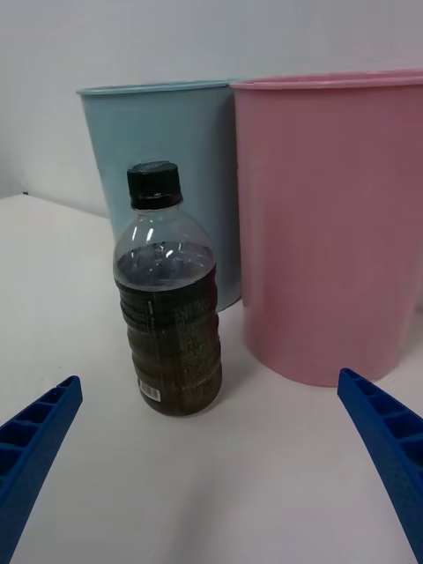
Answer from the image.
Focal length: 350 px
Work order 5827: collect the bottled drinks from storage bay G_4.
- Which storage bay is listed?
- The listed storage bay is G_4.
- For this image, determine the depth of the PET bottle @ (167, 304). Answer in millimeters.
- Roughly 213 millimeters from the viewpoint.
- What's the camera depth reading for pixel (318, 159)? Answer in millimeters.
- 194 millimeters.
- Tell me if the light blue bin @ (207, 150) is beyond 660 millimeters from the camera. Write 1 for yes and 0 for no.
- 0
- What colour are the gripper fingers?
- dark blue
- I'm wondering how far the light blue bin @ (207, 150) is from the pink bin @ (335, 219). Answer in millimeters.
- I get 131 millimeters.
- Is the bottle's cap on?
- Yes, the bottle's cap is on.
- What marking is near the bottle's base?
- a small barcode
